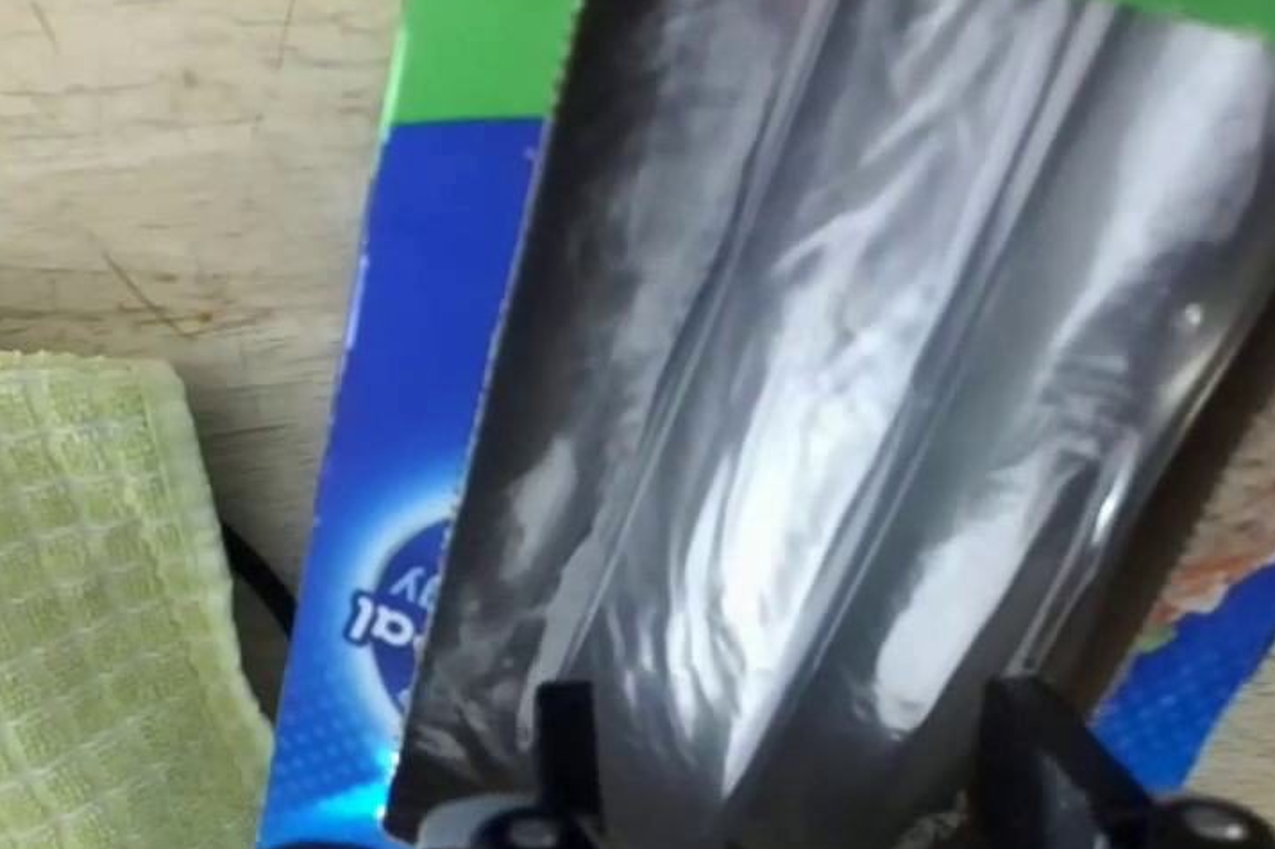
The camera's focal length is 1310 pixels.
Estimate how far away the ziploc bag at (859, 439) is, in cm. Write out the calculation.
Actual span ≈ 8.3 cm
Opposite edges: (498, 347), (1134, 510)
Span in the image = √((1134 - 498)² + (510 - 347)²) = 657 px
Distance = focal length · actual span / span in the image = 1310 · 8.3 / 657 = 16.5 cm
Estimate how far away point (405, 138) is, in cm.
14.8
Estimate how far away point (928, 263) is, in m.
0.157
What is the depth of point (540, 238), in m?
0.158
